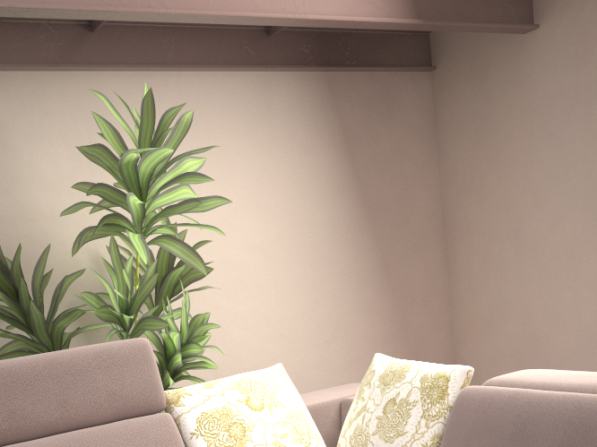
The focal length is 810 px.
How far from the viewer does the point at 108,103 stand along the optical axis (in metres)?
3.09

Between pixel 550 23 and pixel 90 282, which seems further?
pixel 550 23

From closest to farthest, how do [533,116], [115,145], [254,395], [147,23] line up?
[254,395], [115,145], [147,23], [533,116]

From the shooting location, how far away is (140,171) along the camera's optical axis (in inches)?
119

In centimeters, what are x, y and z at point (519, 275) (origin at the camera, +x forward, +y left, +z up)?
(425, -112, -27)

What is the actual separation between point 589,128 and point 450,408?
6.23ft

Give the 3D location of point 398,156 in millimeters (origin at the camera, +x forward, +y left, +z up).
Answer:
(4562, -528, 336)

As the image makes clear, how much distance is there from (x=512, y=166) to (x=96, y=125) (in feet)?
6.64

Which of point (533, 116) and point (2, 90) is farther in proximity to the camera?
point (533, 116)

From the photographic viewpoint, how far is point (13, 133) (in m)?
3.48

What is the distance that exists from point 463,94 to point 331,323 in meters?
1.37

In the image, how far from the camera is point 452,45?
459 cm

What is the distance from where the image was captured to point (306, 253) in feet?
13.7

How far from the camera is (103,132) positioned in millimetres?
3011

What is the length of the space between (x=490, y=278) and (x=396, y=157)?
0.81 meters

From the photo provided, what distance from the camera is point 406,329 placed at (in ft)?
14.7

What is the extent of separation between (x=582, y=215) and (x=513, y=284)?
1.75 feet

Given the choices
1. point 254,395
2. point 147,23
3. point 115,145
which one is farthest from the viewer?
point 147,23

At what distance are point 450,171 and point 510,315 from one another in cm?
86

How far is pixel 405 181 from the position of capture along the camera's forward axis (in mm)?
4577

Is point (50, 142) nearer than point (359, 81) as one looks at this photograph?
Yes

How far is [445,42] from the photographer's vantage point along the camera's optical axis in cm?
463

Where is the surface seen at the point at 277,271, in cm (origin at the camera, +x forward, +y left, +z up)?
(409, 10, -24)
